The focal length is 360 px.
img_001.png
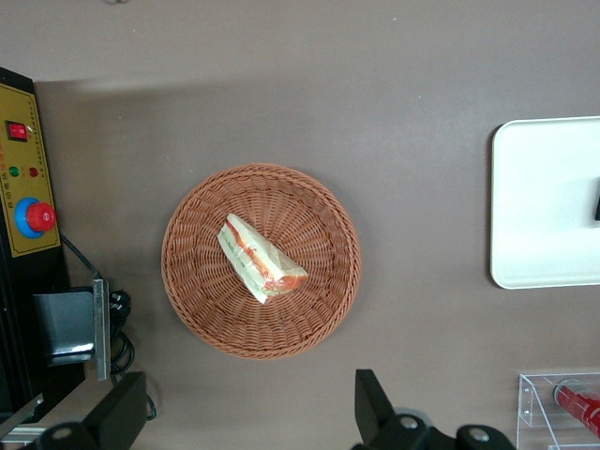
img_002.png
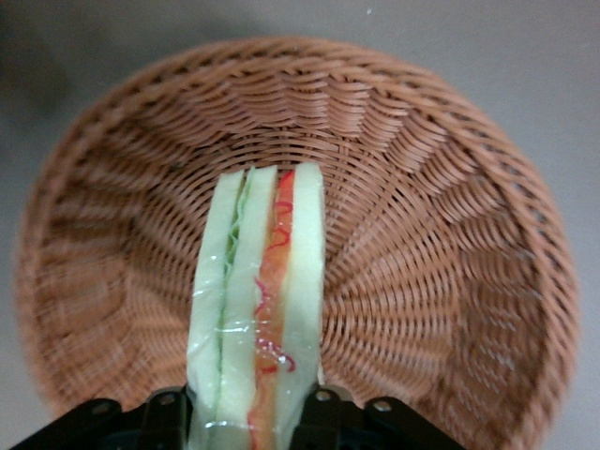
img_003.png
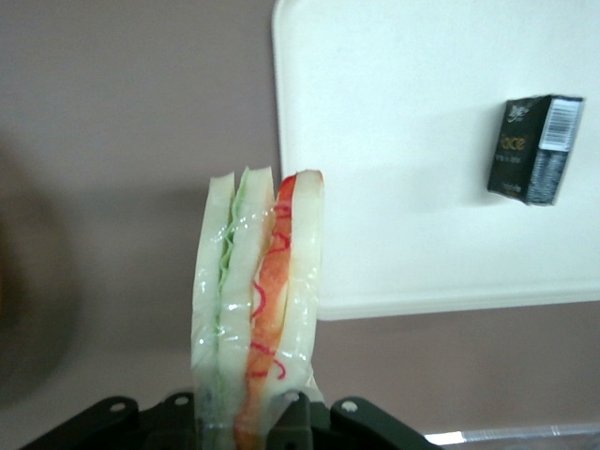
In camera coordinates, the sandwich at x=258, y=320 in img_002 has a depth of 127 millimeters.
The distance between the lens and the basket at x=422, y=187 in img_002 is 200 millimeters.
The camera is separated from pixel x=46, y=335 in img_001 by 526 millimeters.
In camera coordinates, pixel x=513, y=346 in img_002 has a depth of 190 millimeters.
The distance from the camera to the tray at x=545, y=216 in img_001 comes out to 573 millimeters.
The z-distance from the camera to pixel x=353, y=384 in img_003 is 351 millimeters.
